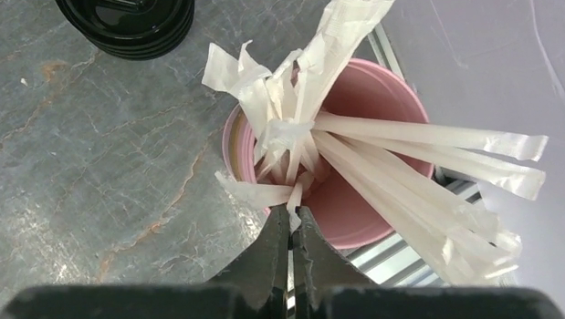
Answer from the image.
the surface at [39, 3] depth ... 30.9cm
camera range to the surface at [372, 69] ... 21.7cm
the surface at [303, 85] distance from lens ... 15.4cm
